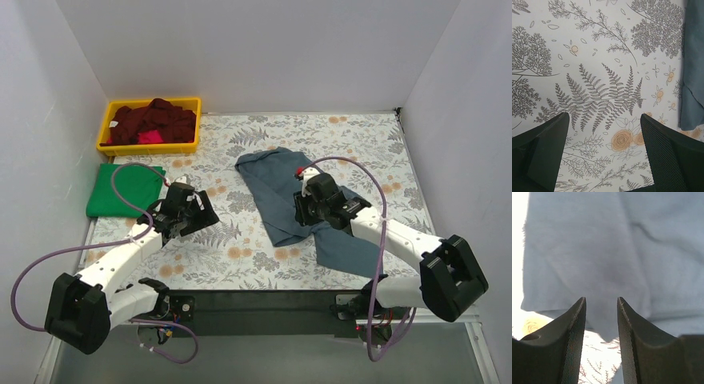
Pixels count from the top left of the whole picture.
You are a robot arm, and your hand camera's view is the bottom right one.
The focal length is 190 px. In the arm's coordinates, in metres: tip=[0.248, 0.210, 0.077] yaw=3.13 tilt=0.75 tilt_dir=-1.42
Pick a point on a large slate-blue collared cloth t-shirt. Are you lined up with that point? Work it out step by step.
Large slate-blue collared cloth t-shirt: at (666, 230)
Going straight down, the gripper lands at: (610, 286)
Offset right in the image ≈ 0.056 m
Offset up in the image ≈ 0.059 m
Image right, in the arm's axes = (cos(yaw), sin(yaw)) = (cos(3.13), sin(3.13)) = (-1.000, 0.012)
Image up, in the arm's axes = (-sin(yaw), cos(yaw)) = (-0.012, -1.000)
Move = offset right × image right + offset up × image up = 0.056 × (-1.000, 0.012) + 0.059 × (-0.012, -1.000) = (-0.057, -0.058) m
Goal = tip + move = (0.248, 0.210) + (-0.057, -0.058) = (0.191, 0.152) m
Length of the move = √((-0.057)² + (-0.058)²) = 0.081 m
Lined up (within 0.02 m)? 0.081 ≥ 0.02, so no
